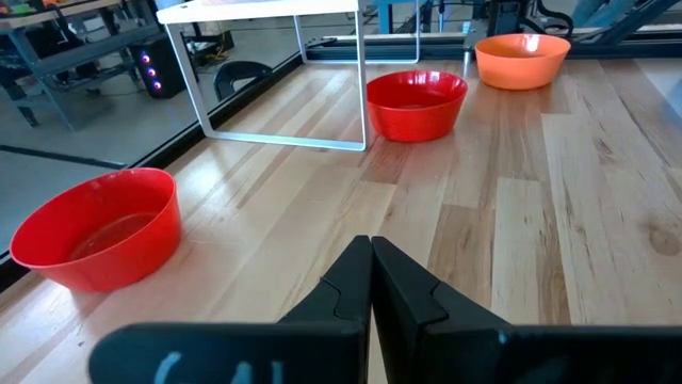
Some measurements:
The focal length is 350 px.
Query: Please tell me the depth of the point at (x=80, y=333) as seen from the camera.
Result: 9 in
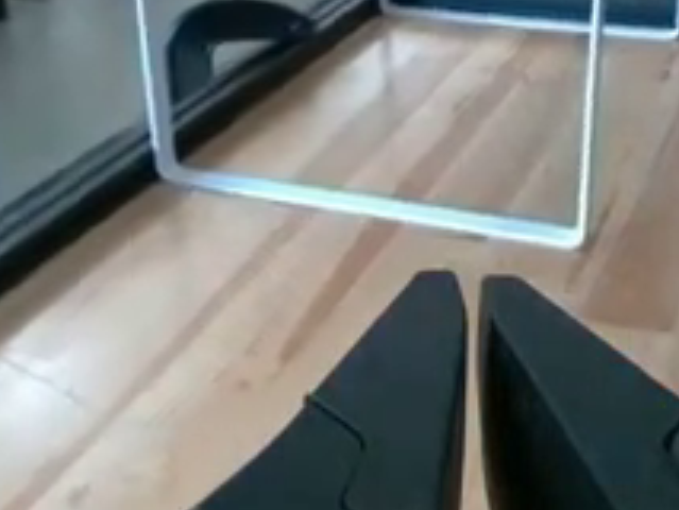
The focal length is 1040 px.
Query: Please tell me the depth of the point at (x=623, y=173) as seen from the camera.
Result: 20 in
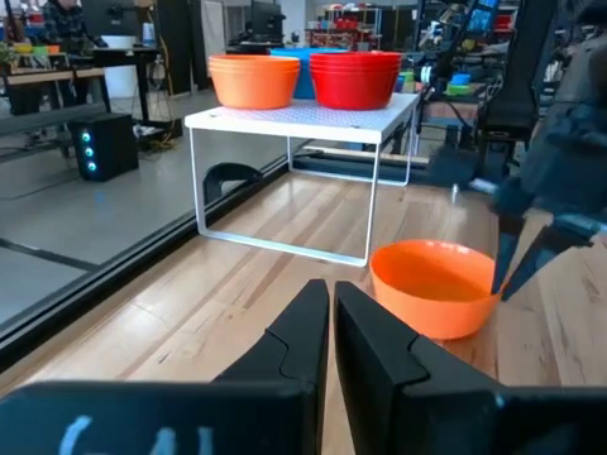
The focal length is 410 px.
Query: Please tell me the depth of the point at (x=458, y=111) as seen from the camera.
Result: 51 in
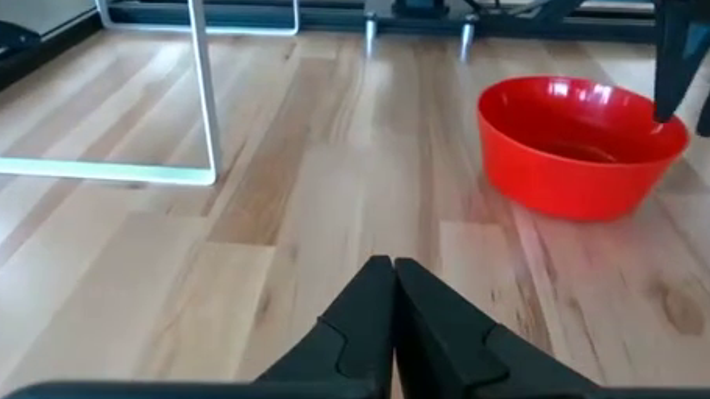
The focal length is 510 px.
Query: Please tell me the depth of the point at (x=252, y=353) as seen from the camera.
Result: 8 in
